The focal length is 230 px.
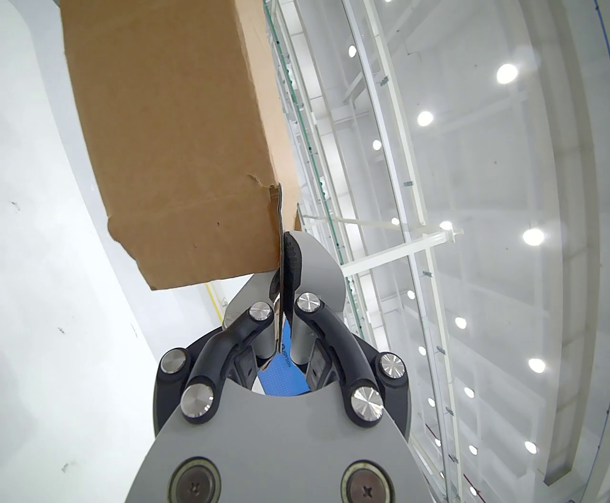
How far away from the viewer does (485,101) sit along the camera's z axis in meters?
2.509

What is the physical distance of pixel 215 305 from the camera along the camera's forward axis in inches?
108.47

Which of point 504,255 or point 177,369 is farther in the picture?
point 504,255

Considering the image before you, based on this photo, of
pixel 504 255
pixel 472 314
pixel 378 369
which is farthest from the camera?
pixel 472 314

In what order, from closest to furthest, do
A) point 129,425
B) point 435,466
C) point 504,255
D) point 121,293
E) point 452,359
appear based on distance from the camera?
point 129,425, point 121,293, point 504,255, point 452,359, point 435,466

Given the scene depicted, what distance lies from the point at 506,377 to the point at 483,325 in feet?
3.028

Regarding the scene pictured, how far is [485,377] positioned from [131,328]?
5.494 m

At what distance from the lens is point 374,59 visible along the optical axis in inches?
140.73

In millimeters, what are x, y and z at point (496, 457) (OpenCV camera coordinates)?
(4144, 4137, 3842)

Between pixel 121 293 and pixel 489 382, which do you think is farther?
pixel 489 382

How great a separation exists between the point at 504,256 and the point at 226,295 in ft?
12.649

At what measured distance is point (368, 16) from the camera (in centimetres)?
334.0

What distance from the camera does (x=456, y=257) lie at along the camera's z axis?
3.551 meters

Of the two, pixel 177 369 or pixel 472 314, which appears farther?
pixel 472 314

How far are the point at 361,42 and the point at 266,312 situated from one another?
4940 mm

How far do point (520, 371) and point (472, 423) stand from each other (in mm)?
2116

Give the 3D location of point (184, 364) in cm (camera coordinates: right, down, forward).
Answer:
(-3.3, 3.8, 7.3)

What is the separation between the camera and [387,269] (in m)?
5.316

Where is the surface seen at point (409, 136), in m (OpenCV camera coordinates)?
(2.011, -1.799, 3.616)

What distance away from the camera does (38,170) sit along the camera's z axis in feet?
1.059

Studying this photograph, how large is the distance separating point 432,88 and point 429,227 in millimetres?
2074

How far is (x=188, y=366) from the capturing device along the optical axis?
73 millimetres

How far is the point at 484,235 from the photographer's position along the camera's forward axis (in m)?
3.033
